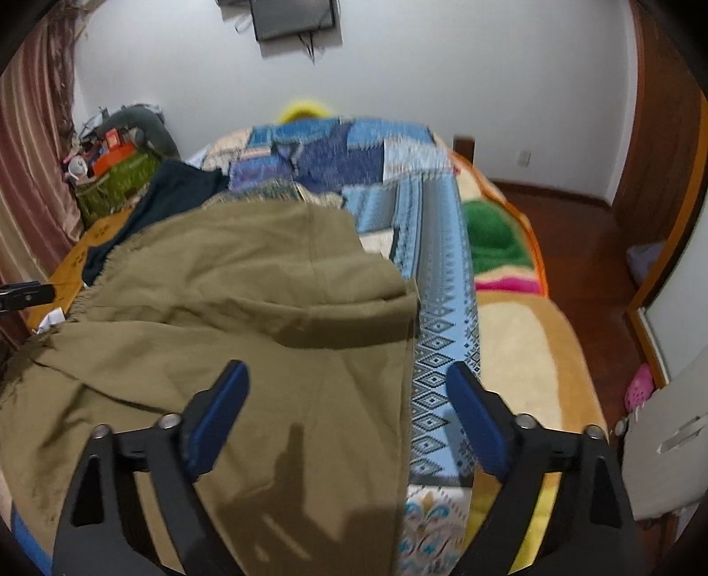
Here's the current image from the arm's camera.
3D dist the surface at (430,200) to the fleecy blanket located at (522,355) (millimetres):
258
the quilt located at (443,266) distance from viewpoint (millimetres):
252
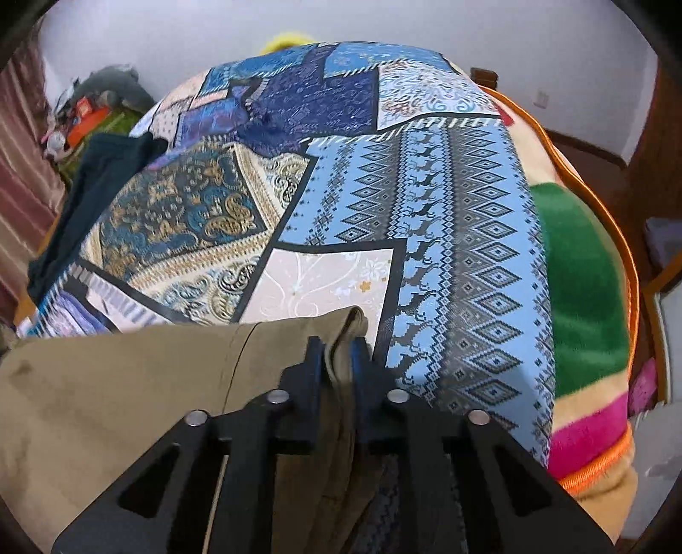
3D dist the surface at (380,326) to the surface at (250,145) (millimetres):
237
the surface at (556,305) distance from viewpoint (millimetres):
100
